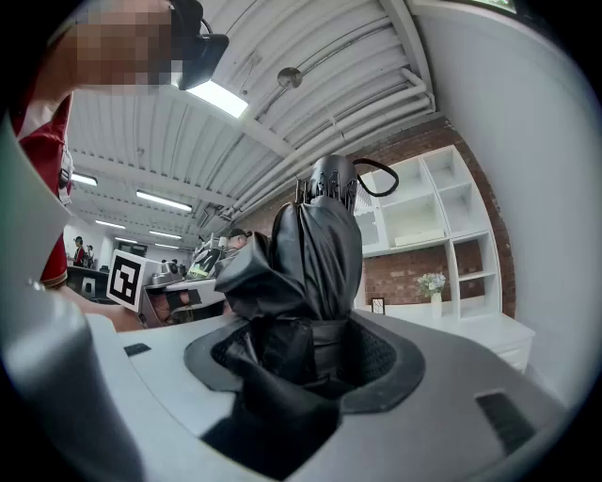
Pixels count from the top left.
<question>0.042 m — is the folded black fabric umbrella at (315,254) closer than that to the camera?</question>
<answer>No</answer>
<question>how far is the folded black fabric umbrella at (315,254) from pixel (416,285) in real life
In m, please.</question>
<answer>1.34</answer>
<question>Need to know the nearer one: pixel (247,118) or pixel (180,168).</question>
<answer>pixel (247,118)</answer>
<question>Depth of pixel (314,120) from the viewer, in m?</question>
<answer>1.49</answer>
